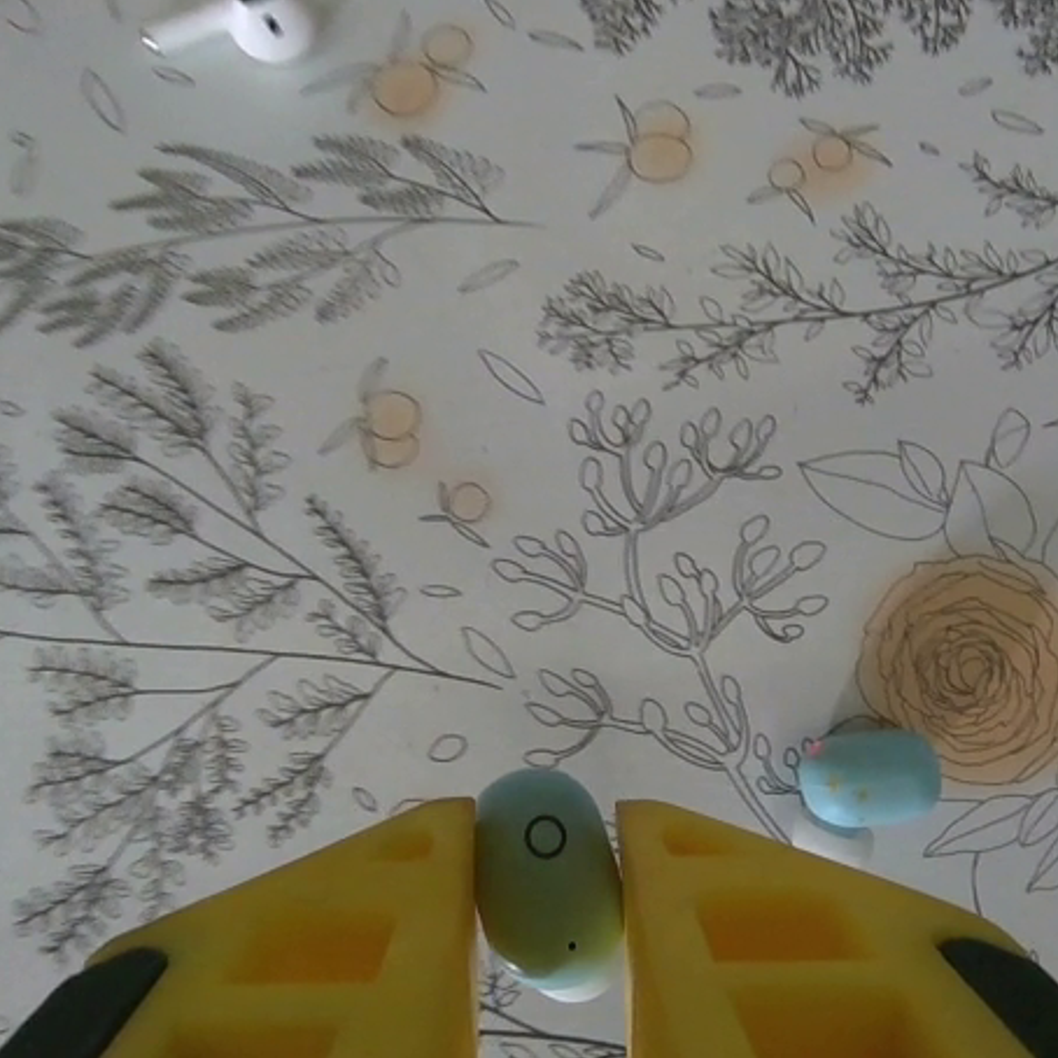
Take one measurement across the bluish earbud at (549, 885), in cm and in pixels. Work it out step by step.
Real size ≈ 2.2 cm
Endpoints: (549, 770), (549, 996)
Size in the image = 996 - 770 = 226 px
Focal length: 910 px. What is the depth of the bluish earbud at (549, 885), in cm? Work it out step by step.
Distance = focal length * real size / size in the image = 910 * 2.2 / 226 = 8.9 cm
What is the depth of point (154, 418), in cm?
16.0
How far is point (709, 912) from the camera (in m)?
0.070
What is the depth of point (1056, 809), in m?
0.149
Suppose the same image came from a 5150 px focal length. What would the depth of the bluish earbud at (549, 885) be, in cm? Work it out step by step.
Distance = focal length * real size / size in the image = 5150 * 2.2 / 226 = 50.1 cm
